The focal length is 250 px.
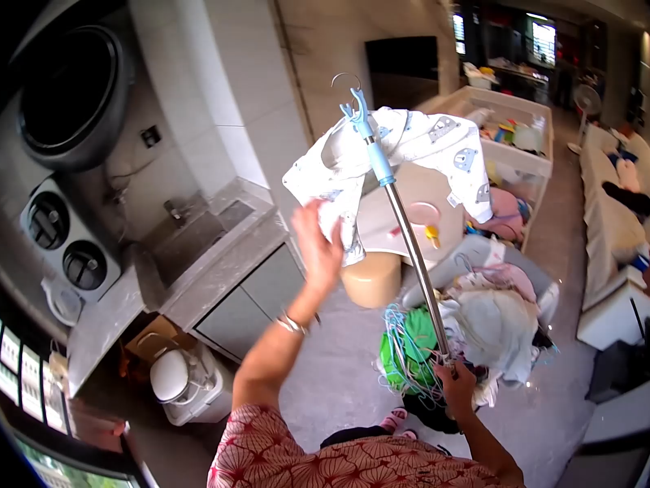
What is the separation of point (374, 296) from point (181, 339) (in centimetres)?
108.3

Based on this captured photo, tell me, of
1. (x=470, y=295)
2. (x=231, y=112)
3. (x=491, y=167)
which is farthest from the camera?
(x=491, y=167)

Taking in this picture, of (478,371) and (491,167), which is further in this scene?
(491,167)

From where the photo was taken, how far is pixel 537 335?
0.553m

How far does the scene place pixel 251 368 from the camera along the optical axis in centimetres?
31.8

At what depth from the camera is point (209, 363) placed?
108.8 centimetres

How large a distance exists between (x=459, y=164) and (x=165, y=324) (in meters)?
1.224

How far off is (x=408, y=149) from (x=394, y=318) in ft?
1.942

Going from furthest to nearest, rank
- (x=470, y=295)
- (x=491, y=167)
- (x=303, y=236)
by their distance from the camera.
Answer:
1. (x=491, y=167)
2. (x=470, y=295)
3. (x=303, y=236)

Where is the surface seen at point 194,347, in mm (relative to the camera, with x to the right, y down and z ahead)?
(-695, 534, 1107)

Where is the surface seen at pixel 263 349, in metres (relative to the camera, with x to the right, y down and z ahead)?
(-0.092, 0.152, 0.334)

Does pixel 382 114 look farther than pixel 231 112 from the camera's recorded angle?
No

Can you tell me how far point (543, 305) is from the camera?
0.559 metres

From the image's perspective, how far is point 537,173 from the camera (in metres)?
1.348

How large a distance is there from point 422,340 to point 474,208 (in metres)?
0.508

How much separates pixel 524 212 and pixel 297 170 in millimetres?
1557

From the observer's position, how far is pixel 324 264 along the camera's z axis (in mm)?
345

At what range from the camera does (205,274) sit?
964 millimetres

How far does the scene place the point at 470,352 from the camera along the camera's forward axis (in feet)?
1.851

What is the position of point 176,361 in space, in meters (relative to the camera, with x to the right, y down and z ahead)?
(-0.673, 0.516, 0.879)

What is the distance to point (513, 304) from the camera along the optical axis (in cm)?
54.8

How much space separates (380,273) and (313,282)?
1.067 metres

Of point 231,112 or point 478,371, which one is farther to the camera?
point 231,112
